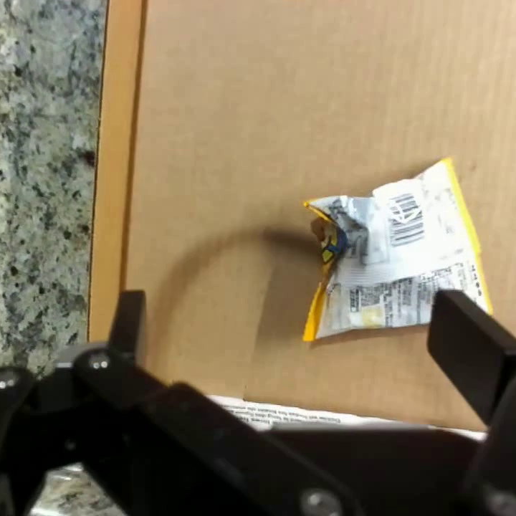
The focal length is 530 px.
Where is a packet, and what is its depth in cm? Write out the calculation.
Location: (395, 235)
Edge pixels: (323, 259), (476, 234)
Apparent span = sqrt((476 - 323)^2 + (259 - 234)^2) = 155 px
Real span: about 8.4 cm
Depth = focal length * real span / apparent span = 530 * 8.4 / 155 = 28.7 cm
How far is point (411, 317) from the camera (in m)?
0.292
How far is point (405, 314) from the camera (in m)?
0.291
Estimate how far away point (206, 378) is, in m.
0.322
